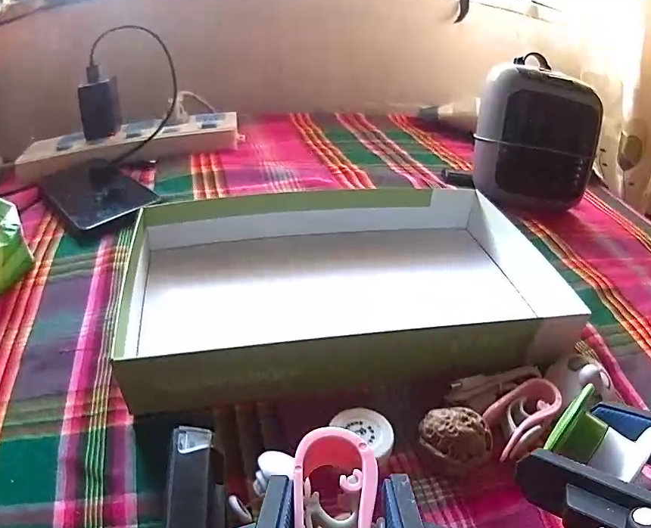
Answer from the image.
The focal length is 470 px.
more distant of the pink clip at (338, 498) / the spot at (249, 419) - the spot at (249, 419)
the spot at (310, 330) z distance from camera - 24.8cm
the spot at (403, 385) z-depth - 21.7cm
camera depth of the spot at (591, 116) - 36.2cm
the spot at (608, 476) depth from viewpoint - 10.1cm
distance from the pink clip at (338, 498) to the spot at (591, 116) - 39.9cm
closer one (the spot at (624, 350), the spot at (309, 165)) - the spot at (624, 350)
